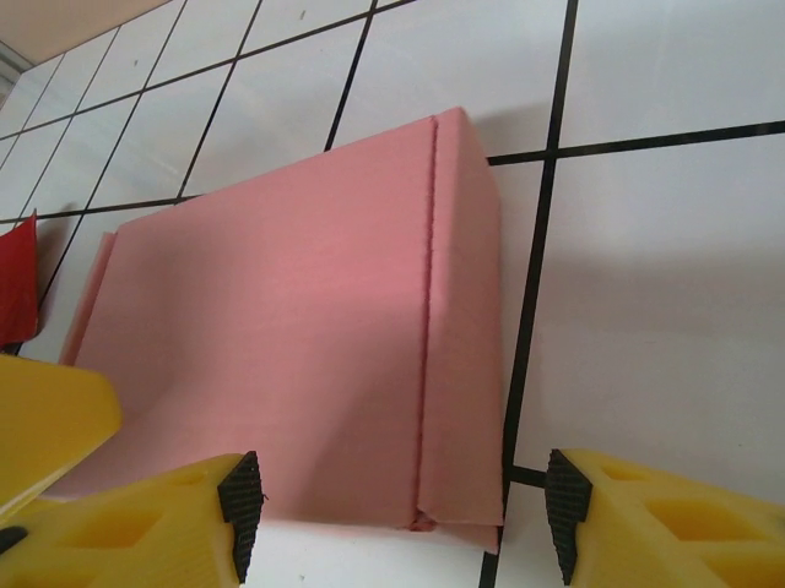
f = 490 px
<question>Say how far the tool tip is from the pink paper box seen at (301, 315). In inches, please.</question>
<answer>2.1</answer>
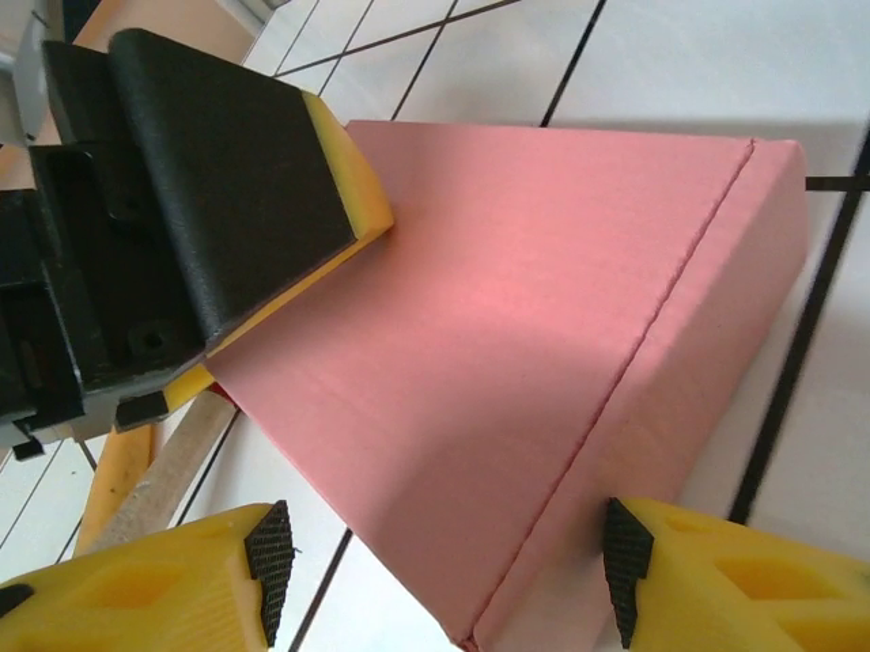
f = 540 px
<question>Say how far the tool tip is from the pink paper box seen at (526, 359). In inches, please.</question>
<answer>1.4</answer>
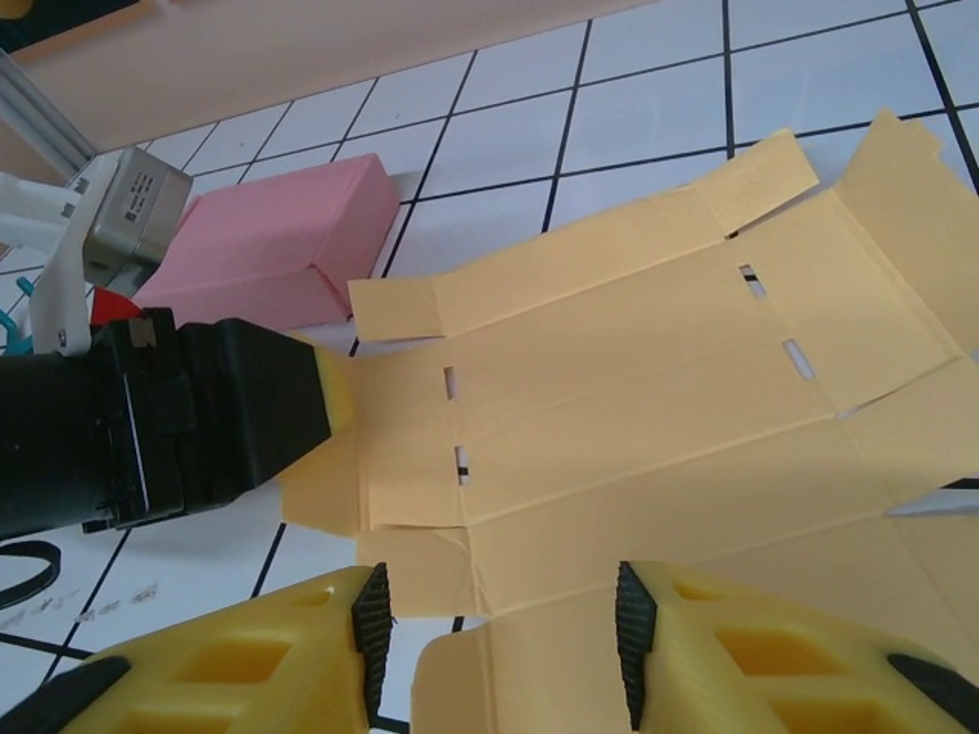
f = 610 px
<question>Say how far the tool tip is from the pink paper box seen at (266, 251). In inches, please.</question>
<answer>12.2</answer>
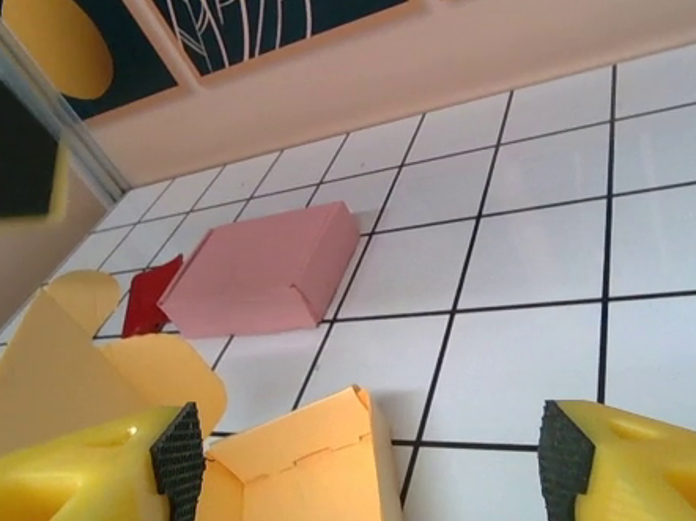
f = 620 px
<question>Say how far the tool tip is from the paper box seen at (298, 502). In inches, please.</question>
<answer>11.9</answer>
